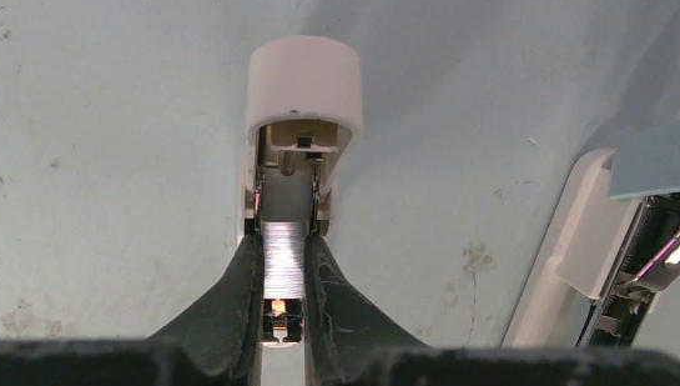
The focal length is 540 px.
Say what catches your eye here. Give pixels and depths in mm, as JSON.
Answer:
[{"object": "stapler", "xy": [303, 85], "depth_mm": 98}, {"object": "staples", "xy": [286, 275], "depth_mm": 141}]

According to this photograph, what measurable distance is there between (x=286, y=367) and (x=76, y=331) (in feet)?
0.23

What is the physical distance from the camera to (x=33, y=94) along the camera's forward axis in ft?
0.49

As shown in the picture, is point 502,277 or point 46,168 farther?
point 502,277

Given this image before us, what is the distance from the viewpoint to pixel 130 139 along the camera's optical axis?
157mm

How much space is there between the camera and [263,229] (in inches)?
5.77

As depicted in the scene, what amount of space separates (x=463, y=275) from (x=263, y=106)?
110mm

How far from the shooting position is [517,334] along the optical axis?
187 mm

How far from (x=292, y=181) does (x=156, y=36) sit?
5.9 centimetres

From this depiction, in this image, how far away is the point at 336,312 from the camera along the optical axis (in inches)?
3.61

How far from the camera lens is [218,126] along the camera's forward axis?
0.526ft

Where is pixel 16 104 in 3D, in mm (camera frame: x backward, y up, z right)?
(-149, 26, -95)

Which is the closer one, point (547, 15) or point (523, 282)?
point (547, 15)

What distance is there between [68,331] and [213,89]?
0.304 ft

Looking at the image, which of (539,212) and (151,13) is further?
(539,212)

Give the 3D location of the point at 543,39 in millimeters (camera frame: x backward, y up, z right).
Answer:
(-170, 47, 62)

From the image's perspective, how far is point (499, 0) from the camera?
0.540ft

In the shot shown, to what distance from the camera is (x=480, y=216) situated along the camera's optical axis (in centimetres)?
18.1
